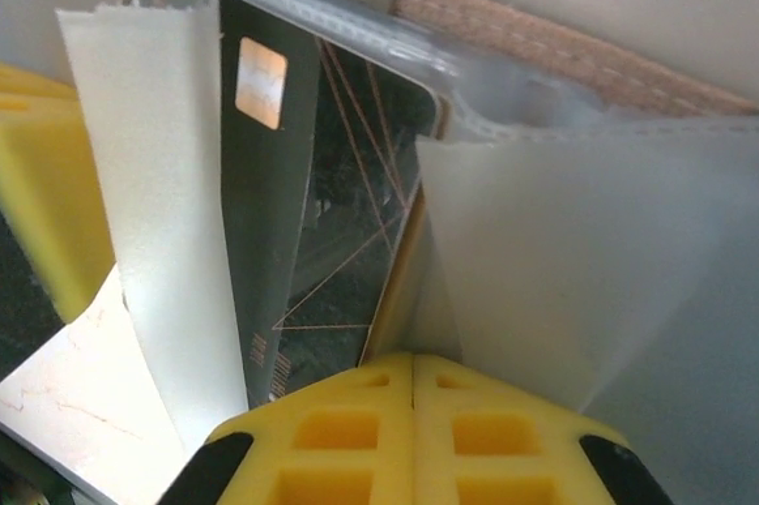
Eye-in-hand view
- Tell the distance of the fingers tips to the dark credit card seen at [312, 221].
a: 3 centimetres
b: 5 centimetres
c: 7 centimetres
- a
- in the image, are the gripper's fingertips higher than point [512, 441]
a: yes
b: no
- a
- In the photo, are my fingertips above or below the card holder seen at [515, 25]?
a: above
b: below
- b
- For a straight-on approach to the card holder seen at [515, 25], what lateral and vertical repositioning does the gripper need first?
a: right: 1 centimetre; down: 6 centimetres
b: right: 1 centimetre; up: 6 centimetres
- b
